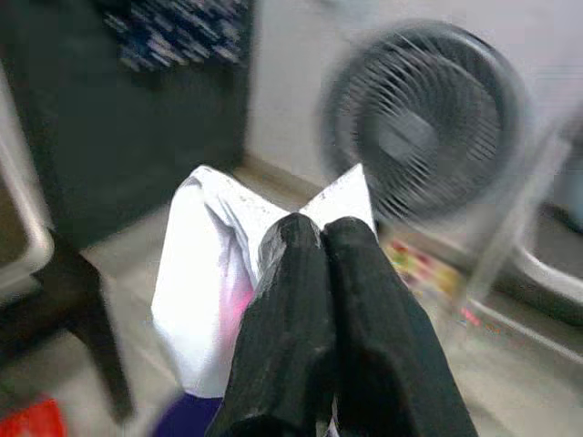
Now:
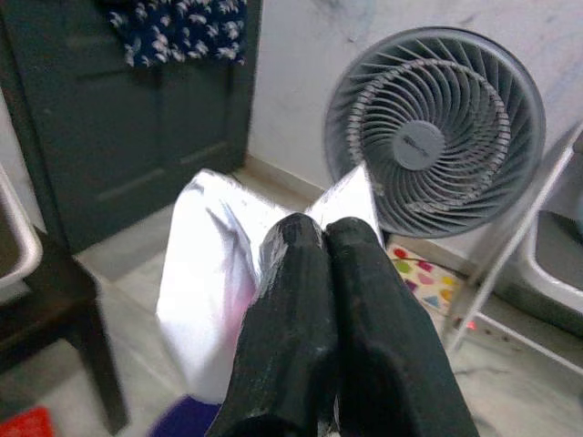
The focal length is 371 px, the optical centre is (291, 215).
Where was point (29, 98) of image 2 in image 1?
[34, 101]
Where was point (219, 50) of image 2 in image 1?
[221, 53]
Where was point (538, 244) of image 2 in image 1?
[533, 235]
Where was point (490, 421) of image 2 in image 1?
[490, 412]
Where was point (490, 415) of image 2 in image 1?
[490, 406]
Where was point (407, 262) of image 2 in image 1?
[406, 256]
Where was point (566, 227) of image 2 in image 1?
[563, 219]
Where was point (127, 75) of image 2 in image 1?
[128, 76]
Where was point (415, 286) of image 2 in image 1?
[415, 280]
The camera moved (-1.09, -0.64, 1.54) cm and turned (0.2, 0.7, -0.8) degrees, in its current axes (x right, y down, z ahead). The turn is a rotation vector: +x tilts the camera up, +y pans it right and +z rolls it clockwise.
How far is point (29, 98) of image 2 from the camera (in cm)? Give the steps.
Match in image 1: (34, 101)
Lens distortion: small
With the camera's turn undone = (34, 101) rotated by (-0.2, -0.7, 0.8) degrees = (29, 98)
Disparity in x = 29 - 29 = 0 px, too small to triangulate
Depth ≈ 79.2 cm
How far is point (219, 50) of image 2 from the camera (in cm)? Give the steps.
Match in image 1: (221, 53)
Lens distortion: small
With the camera's turn undone = (221, 53) rotated by (-0.2, -0.7, 0.8) degrees = (219, 53)
Disparity in y = 53 - 50 = 3 px, too small to triangulate
Depth ≈ 106.6 cm
